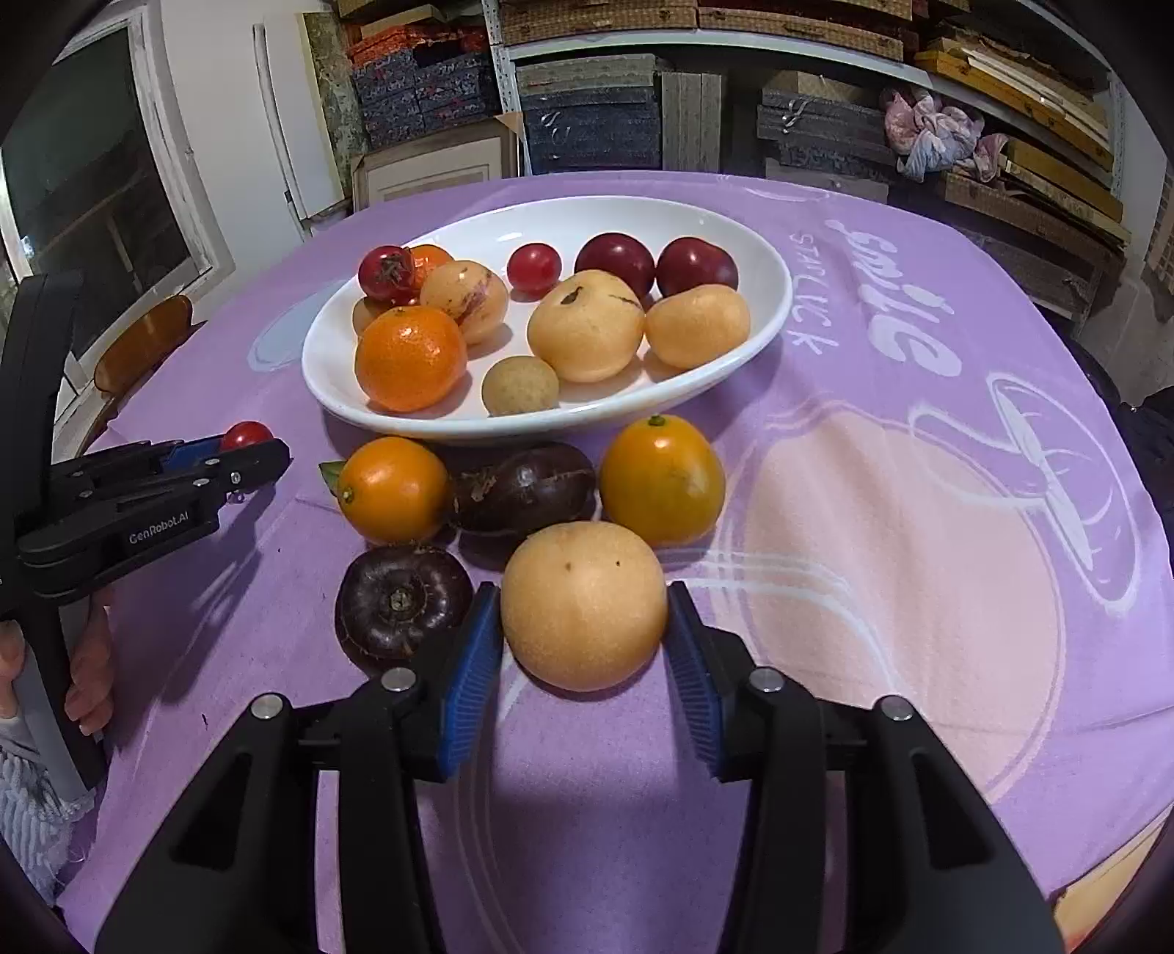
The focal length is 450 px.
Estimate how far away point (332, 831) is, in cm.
8.9
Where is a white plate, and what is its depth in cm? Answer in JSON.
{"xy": [564, 223], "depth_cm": 29.2}
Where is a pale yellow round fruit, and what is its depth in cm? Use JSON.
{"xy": [585, 597], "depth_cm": 10.2}
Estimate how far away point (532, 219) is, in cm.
29.4
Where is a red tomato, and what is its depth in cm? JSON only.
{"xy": [385, 269], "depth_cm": 19.7}
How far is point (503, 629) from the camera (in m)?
0.12
